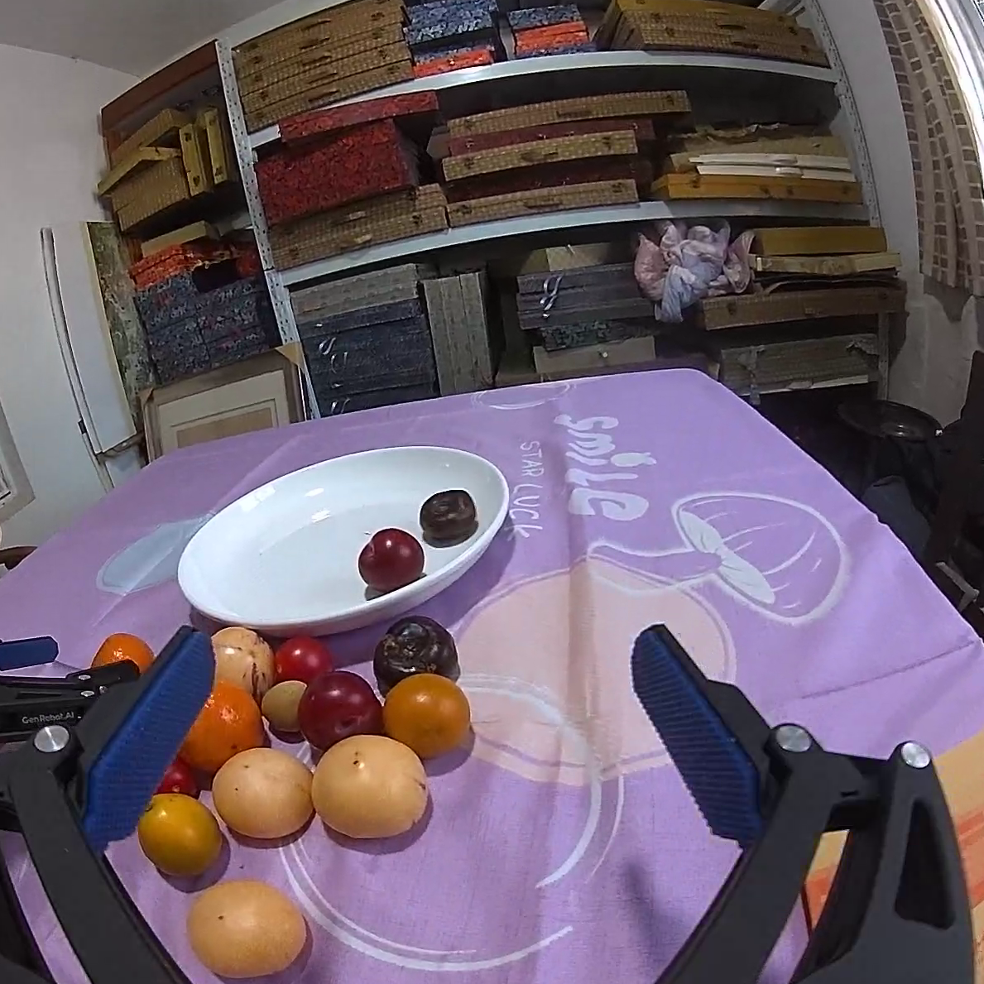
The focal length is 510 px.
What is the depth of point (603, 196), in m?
1.128
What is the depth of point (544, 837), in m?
0.157
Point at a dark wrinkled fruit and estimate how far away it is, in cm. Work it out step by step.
Pixel: (448, 516)
Edge pixels: (419, 523), (476, 514)
Span in pixels = √((476 - 419)² + (523 - 514)²) = 58 px
Physical span ≈ 4.1 cm
Depth = focal length · physical span / span in pixels = 510 · 4.1 / 58 = 36.1 cm
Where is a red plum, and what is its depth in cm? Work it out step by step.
Pixel: (391, 559)
Edge pixels: (358, 570), (423, 548)
Span in pixels = √((423 - 358)² + (570 - 548)²) = 69 px
Physical span ≈ 4.2 cm
Depth = focal length · physical span / span in pixels = 510 · 4.2 / 69 = 31.0 cm
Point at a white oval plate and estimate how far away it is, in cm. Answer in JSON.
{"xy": [281, 558], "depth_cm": 39.7}
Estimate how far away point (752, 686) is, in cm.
19.0
